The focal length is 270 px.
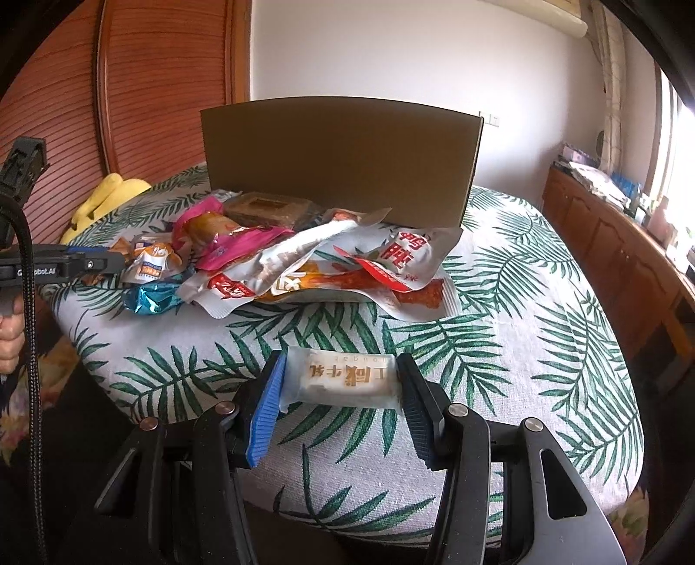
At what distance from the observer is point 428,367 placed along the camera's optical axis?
0.14m

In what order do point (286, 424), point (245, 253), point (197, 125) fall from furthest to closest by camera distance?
point (197, 125), point (245, 253), point (286, 424)

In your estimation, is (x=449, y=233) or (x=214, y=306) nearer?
(x=214, y=306)

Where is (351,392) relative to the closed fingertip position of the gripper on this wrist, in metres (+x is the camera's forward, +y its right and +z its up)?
(-0.028, 0.003, -0.005)

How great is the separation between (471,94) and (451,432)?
2130mm

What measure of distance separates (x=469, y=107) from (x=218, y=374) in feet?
6.97

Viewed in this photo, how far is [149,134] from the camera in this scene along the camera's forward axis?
675mm

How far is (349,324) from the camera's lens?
6.26 inches

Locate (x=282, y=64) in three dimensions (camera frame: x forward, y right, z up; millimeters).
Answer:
(1558, -467, 1798)

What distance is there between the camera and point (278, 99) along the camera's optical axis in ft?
0.67

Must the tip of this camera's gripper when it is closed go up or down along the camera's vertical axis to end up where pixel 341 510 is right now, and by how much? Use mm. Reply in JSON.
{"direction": "down", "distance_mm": 52}

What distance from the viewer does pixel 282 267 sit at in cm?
14.1

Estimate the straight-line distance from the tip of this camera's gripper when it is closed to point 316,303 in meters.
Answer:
0.05

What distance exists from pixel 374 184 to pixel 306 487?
23.7 centimetres

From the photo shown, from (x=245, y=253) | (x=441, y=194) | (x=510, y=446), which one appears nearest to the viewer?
(x=510, y=446)

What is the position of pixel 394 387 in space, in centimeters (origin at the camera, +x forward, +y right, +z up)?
(10.0, 2.1, -3.9)

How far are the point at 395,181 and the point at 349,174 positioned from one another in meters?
0.04

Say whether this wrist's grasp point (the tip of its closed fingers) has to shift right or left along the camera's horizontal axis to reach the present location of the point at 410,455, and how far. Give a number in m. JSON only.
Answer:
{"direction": "right", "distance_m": 0.030}

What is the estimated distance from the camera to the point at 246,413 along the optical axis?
0.231ft

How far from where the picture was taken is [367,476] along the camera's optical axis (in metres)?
0.09

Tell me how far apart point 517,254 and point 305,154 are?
23.7 centimetres

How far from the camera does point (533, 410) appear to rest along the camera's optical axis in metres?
0.11

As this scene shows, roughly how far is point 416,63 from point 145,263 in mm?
2082

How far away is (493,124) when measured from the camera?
1.45 m

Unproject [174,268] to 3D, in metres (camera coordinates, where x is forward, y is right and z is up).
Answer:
(0.187, -0.134, 0.016)

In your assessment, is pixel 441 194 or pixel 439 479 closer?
pixel 439 479

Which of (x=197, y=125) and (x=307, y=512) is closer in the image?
(x=307, y=512)
